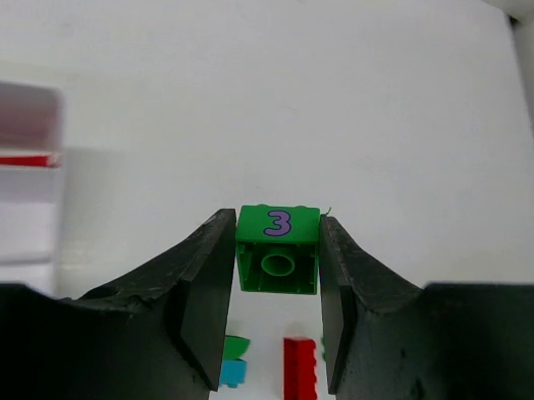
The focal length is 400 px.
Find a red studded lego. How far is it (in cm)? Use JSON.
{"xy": [300, 380], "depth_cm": 38.8}
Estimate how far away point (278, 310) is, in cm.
42.7
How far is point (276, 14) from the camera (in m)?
0.52
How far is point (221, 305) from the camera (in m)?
0.12
